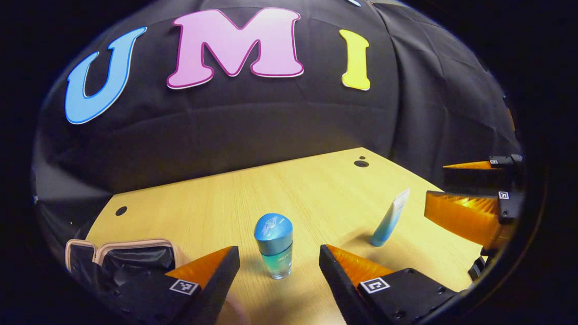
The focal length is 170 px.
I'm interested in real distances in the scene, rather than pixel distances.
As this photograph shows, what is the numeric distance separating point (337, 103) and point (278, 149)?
0.272m

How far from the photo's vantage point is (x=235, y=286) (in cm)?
18.5

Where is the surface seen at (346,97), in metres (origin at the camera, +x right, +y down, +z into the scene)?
(0.203, -0.264, 0.527)

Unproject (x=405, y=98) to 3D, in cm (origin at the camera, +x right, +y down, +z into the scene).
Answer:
(58.3, -37.6, 62.6)

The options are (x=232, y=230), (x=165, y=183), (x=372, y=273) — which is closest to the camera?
(x=372, y=273)

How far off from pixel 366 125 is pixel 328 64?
0.335 meters

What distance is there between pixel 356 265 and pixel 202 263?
0.374 feet

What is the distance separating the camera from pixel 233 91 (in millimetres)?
385

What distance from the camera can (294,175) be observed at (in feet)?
1.656

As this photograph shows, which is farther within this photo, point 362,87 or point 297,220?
point 362,87

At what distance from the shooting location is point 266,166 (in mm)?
553

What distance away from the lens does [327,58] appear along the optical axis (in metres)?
0.418

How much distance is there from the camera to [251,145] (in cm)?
49.0

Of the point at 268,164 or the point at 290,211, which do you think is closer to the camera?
the point at 290,211

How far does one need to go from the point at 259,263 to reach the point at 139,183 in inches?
19.27

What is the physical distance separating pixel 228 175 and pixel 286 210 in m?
0.247

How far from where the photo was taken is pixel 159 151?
0.371 metres

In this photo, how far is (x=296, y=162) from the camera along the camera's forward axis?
58.5 centimetres

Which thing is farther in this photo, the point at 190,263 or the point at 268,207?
the point at 268,207

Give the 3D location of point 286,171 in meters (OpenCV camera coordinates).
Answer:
(-0.007, 0.031, 0.531)

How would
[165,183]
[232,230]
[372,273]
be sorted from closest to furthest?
[372,273] → [232,230] → [165,183]

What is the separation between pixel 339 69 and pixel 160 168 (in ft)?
2.202

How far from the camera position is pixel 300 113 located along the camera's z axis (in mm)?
490
